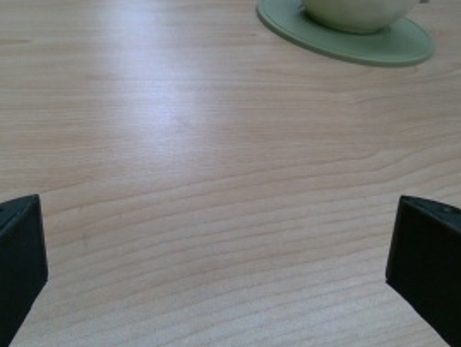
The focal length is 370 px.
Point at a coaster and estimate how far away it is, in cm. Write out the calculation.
Pixel: (398, 47)
Edge pixels: (258, 10), (431, 53)
Size in the image = sqrt((431 - 258)^2 + (53 - 10)^2) = 178 px
Real size: about 15.0 cm
Depth = focal length * real size / size in the image = 370 * 15.0 / 178 = 31.2 cm
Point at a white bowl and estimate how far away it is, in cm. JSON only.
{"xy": [355, 7], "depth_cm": 29.1}
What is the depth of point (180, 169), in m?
0.183
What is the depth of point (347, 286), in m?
0.146
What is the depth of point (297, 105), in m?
0.236
